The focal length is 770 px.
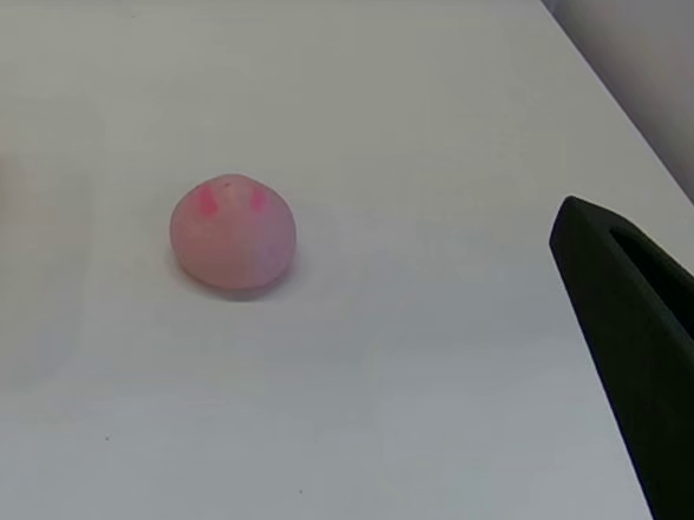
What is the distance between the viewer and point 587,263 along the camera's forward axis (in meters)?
0.123

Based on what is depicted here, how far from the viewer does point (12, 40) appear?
602 mm

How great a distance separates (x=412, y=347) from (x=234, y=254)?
0.100m

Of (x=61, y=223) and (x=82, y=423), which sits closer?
(x=82, y=423)

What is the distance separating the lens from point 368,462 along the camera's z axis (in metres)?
0.338

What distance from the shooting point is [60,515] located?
300mm

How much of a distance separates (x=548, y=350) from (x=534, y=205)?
11.7 centimetres

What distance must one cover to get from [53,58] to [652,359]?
22.89 inches

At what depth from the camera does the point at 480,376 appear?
1.253 feet

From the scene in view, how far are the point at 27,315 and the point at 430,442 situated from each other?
0.210 meters

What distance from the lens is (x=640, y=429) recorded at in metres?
0.107

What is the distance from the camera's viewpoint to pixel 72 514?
0.300m

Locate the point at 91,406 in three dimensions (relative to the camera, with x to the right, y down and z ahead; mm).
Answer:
(-119, 69, 341)

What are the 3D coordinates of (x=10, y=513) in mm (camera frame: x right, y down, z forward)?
(-139, 106, 296)

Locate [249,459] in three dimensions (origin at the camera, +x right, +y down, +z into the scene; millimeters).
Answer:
(-43, 87, 332)

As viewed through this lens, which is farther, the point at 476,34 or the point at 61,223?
the point at 476,34

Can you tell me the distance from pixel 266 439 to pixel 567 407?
13.9 cm

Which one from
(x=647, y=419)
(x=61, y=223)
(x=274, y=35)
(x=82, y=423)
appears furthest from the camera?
(x=274, y=35)

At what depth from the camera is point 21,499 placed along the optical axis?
0.302 metres

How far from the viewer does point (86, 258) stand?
0.415 meters

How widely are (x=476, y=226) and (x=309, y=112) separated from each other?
15.6 cm

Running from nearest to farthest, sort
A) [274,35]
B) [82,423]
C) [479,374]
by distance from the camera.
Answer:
1. [82,423]
2. [479,374]
3. [274,35]

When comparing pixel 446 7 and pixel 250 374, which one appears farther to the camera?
pixel 446 7
